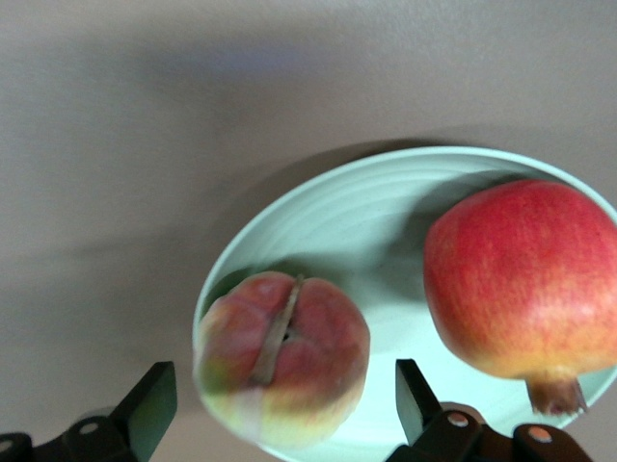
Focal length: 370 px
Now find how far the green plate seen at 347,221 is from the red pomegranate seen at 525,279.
8.0 cm
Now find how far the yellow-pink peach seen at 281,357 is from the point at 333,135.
9.7 cm
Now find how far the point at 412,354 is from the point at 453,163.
12.1 cm
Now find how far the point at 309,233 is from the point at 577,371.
11.9 cm
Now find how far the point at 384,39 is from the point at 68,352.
24.7 cm
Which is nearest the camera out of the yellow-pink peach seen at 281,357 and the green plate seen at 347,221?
the yellow-pink peach
